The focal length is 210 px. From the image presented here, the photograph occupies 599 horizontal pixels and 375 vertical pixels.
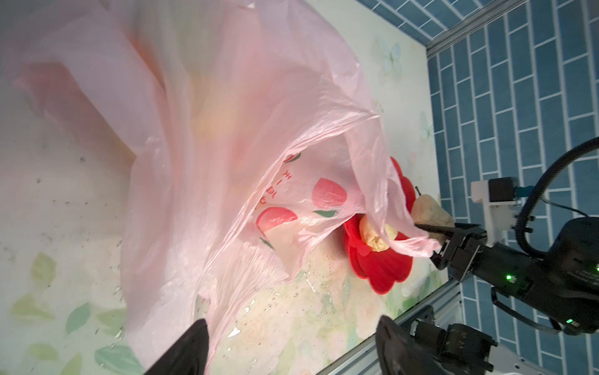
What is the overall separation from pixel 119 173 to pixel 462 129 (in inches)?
35.52

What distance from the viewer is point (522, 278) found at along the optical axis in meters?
0.269

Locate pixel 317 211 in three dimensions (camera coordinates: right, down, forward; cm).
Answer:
(4.0, 0.9, 32.5)

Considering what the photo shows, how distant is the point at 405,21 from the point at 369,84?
28.7cm

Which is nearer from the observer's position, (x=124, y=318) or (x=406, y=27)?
(x=124, y=318)

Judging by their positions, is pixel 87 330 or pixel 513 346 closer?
pixel 87 330

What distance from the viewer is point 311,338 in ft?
1.214

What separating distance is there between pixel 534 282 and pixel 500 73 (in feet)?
2.078

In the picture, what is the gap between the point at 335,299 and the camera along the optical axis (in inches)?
16.01

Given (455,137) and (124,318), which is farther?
(455,137)

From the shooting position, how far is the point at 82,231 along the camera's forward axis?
21.8cm

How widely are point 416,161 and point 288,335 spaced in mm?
555

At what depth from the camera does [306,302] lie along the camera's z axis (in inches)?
14.53

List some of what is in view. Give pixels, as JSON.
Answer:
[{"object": "plastic bag", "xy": [227, 130]}]

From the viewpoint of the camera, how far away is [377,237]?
409mm

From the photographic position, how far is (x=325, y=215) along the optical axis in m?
0.324

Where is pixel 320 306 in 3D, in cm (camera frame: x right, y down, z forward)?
(5.4, 17.2, 38.5)

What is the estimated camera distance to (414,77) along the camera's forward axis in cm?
63.3
